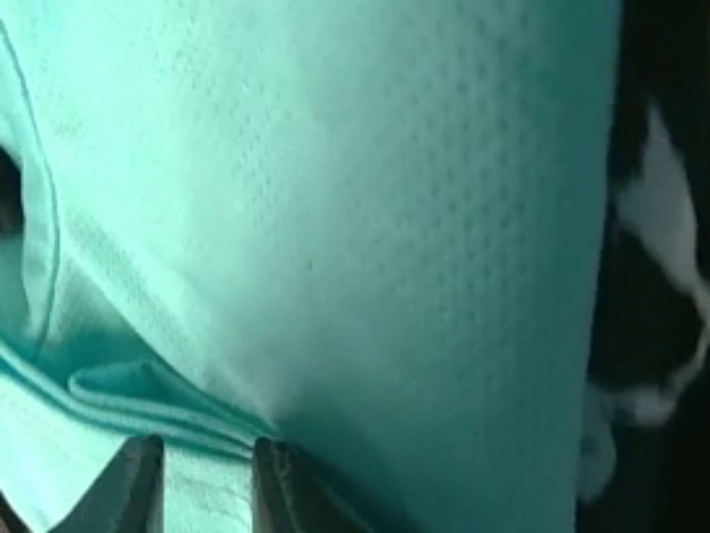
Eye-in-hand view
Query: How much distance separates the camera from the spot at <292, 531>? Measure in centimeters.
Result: 10.4 cm.
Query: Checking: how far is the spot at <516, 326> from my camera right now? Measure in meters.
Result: 0.091 m.
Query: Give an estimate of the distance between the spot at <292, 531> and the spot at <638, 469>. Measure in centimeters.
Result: 3.5 cm.
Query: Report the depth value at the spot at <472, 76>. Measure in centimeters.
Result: 8.0 cm.
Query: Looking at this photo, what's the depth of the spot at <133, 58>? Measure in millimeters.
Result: 115 mm.
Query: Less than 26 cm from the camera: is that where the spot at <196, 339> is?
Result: Yes.
